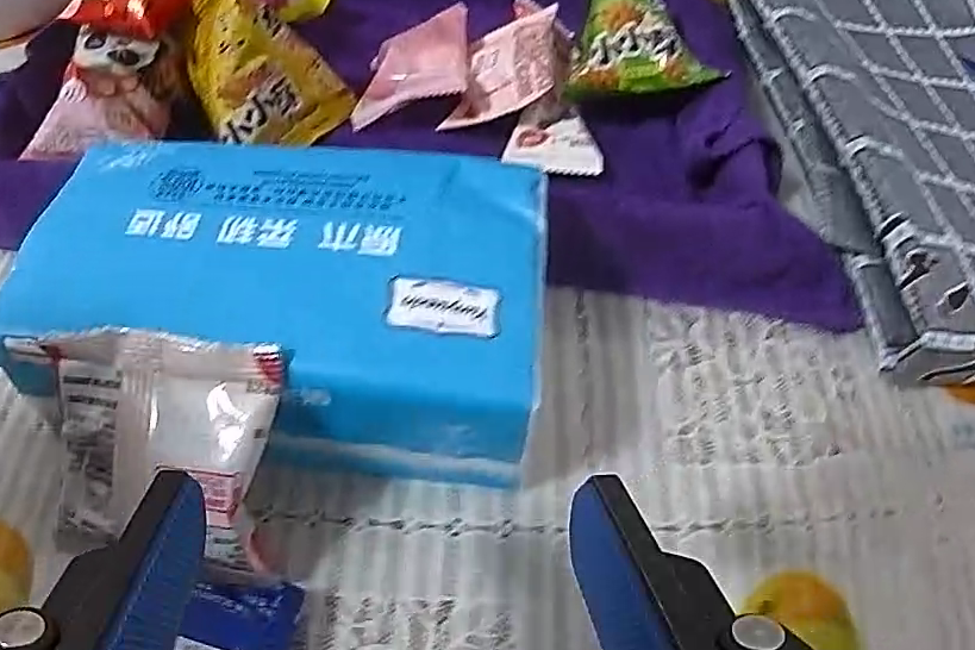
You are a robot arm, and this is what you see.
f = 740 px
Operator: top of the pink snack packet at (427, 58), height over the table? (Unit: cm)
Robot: 3.4 centimetres.
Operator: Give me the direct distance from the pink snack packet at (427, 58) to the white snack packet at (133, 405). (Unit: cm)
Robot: 20.3 centimetres.
